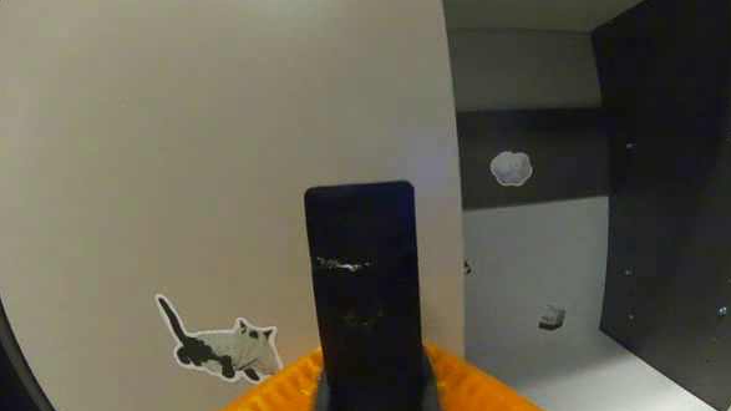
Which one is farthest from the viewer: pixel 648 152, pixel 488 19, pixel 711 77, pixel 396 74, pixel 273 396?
pixel 488 19

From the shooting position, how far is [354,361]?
115mm

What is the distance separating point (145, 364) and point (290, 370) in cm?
8.1

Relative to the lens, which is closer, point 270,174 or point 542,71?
point 270,174

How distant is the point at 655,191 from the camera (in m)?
0.329

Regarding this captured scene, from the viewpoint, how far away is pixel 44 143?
0.458 feet

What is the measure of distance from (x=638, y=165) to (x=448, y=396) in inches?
15.04

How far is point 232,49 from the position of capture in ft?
0.440

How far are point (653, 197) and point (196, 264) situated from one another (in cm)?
40.9

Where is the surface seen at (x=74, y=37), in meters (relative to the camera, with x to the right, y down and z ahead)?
(-0.139, -0.084, 0.134)

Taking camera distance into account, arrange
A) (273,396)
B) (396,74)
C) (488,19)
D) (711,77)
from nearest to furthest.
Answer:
(273,396), (396,74), (711,77), (488,19)

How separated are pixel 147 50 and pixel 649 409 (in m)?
0.477

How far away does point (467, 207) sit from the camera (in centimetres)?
44.5

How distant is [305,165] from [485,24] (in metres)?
0.370

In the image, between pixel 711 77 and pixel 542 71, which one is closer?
pixel 711 77

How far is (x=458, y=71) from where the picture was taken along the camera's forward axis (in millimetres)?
422

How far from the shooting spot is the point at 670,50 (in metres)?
0.259

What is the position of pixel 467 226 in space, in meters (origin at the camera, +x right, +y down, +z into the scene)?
(0.117, 0.028, 0.448)

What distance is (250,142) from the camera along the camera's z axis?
5.43 inches

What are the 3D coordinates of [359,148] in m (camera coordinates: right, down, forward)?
(-0.002, -0.022, 0.137)

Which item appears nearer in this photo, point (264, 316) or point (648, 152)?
point (264, 316)

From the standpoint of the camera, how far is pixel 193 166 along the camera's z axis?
13.9 cm

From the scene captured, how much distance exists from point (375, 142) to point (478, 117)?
1.081ft
